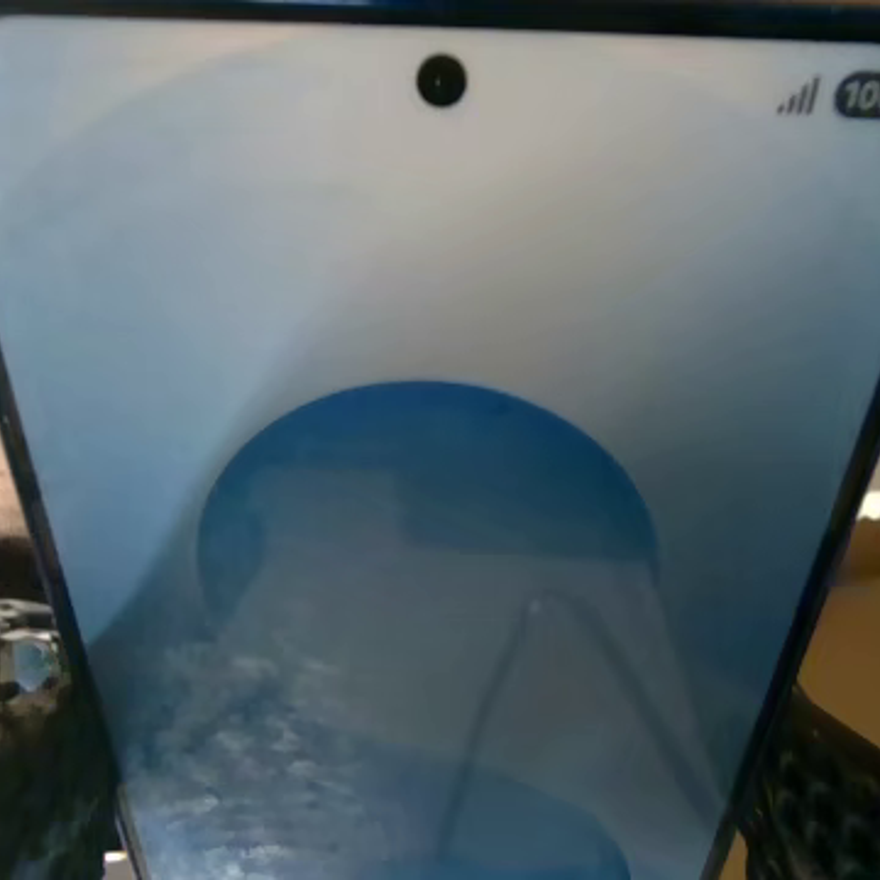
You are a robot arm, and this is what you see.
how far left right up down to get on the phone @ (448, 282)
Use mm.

1 millimetre to the right and 56 millimetres up

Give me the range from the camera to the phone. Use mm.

61 millimetres

